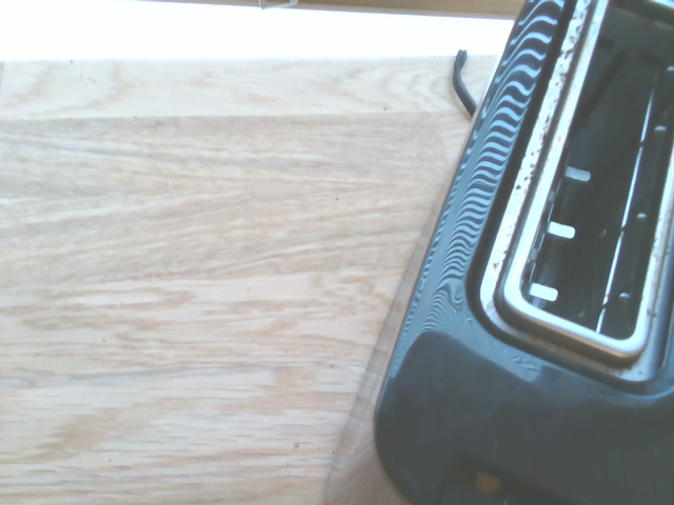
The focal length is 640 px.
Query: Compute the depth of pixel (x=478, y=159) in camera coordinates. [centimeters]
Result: 19.9 cm
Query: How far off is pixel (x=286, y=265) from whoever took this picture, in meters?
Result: 0.361 m
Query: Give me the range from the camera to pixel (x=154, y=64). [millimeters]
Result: 409 mm
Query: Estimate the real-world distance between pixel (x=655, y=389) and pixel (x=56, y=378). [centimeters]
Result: 27.2 cm
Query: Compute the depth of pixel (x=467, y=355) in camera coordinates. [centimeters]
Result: 16.7 cm
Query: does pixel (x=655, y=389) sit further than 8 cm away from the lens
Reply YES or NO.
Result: YES
